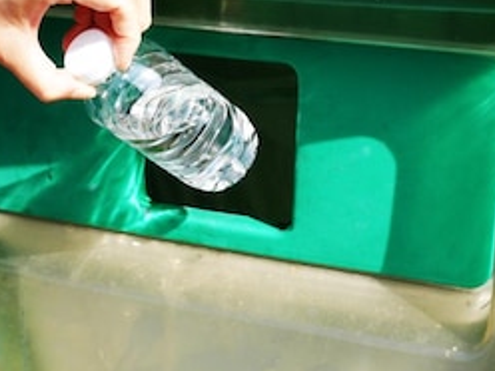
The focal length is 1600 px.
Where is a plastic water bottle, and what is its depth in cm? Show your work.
Position in the image: (166, 112)
Endpoints: (68, 44), (248, 170)
Apparent span = √((248 − 68)² + (170 − 44)²) = 220 px
Real span ≈ 12.5 cm
Distance = focal length × real span / apparent span = 1600 × 12.5 / 220 = 90.9 cm
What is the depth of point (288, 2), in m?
0.813
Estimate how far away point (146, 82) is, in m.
0.911
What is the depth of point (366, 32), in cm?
80.0
